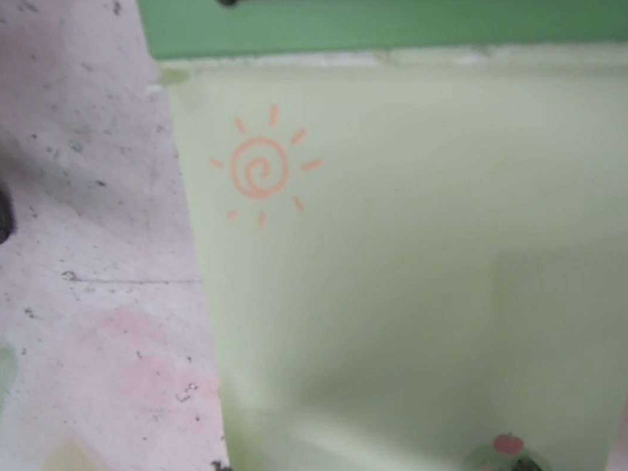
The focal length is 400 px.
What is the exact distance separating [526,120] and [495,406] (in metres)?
0.06

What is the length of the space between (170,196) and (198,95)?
0.107 ft

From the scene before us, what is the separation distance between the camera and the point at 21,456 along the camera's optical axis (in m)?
0.16

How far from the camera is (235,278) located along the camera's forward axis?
9.0 cm

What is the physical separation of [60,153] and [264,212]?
0.06 meters

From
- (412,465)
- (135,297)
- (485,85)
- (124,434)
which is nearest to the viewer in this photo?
(485,85)

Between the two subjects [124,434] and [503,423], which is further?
[124,434]

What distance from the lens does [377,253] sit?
78 millimetres

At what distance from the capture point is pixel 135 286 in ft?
0.38

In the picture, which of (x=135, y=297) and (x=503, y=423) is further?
(x=135, y=297)

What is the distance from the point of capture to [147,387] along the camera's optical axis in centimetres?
12.8

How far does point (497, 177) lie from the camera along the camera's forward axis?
0.221 feet

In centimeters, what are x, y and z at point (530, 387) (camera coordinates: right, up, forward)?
(4.6, -3.0, 7.8)

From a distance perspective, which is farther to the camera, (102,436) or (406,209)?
(102,436)

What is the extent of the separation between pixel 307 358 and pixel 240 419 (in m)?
0.03

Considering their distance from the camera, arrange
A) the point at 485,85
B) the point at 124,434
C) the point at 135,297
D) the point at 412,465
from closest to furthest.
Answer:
the point at 485,85
the point at 412,465
the point at 135,297
the point at 124,434

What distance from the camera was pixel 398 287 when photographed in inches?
3.13

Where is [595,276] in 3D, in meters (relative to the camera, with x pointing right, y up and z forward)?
(0.053, -0.007, 0.068)

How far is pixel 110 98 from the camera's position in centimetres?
10.1

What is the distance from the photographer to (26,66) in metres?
0.10

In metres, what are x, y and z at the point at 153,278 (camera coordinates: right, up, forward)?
(-0.042, -0.011, 0.114)
